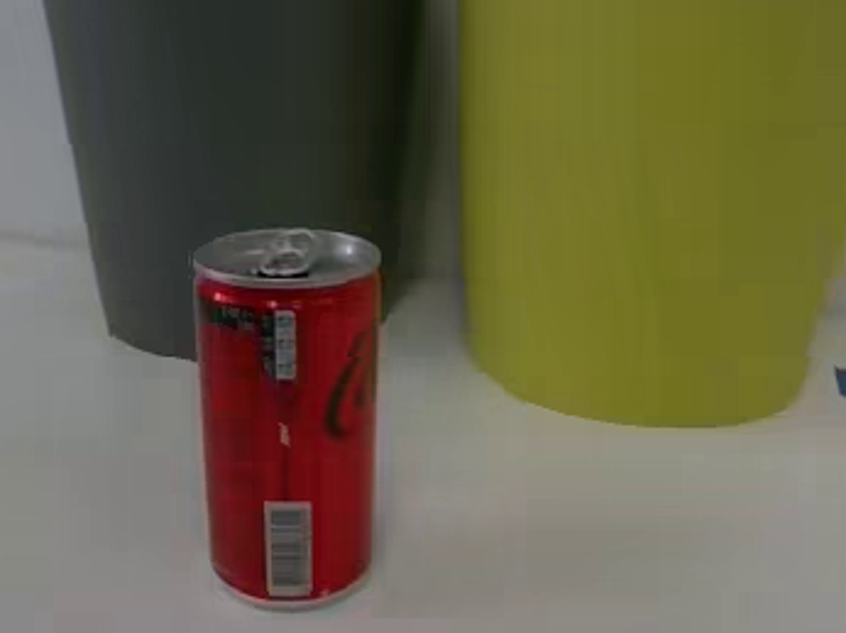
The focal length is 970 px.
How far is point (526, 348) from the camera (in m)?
0.423
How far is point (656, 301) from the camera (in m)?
0.380
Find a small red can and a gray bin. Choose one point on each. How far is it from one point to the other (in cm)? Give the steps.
Small red can: at (284, 345), depth ~ 24.9 cm
Gray bin: at (209, 30), depth ~ 39.5 cm
Difference in the image plane ~ 14.9 cm
Depth difference = 39.5 - 24.9 = 14.6 cm
Distance = sqrt(difference in the image plane**2 + depth difference**2) = sqrt(14.9**2 + 14.6**2) = 20.9 cm
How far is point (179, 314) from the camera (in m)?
0.469
